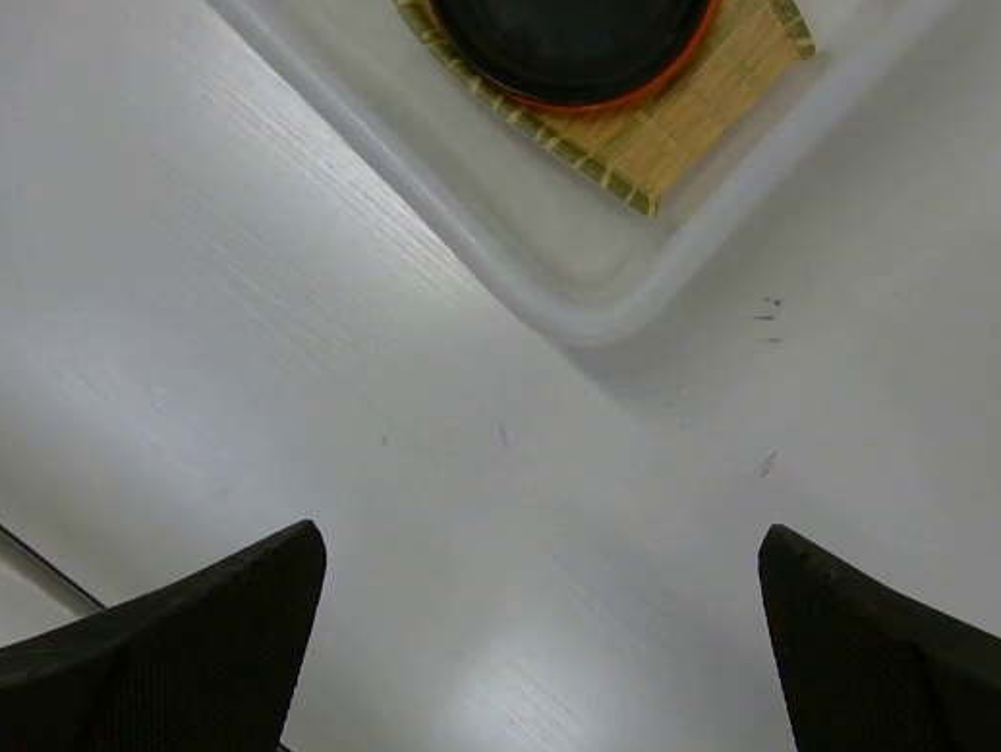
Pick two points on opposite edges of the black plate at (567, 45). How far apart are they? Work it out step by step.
Real size ≈ 12.4 cm
Edge pixels: (455, 44), (690, 44)
Size in pixels = 690 - 455 = 235 px
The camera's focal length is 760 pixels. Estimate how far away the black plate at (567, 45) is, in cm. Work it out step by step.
Distance from the camera = focal length × real size / size in pixels = 760 × 12.4 / 235 = 40.1 cm
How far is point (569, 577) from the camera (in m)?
0.470
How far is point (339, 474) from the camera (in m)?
0.463
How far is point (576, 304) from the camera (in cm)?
33.0
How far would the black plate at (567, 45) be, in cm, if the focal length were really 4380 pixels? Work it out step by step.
Distance from the camera = focal length × real size / size in pixels = 4380 × 12.4 / 235 = 231.1 cm
